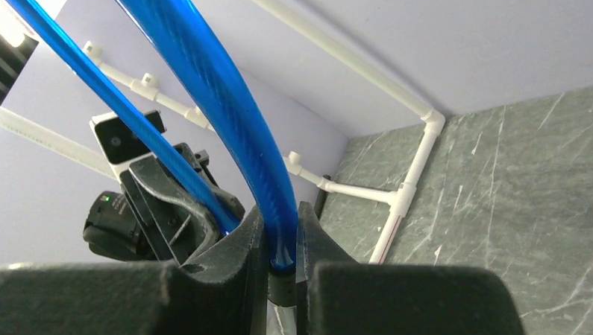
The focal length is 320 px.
**Question:** Tell me the distance from the viewpoint to the point at 185,182.
**Answer:** About 8.6 inches.

**Question:** The point at 589,79 or the point at 7,237, which one's closer?
**Answer:** The point at 589,79.

**Question:** From the point at 185,182, how far is the point at 475,182?
**Answer:** About 19.8 inches.

**Question:** Camera-wise, the point at 279,37 or the point at 549,150, which is closer?
**Answer:** The point at 549,150.

**Question:** How much extra distance from the camera does the point at 359,123 have compared with the point at 475,182?
**Answer:** About 15.6 inches.

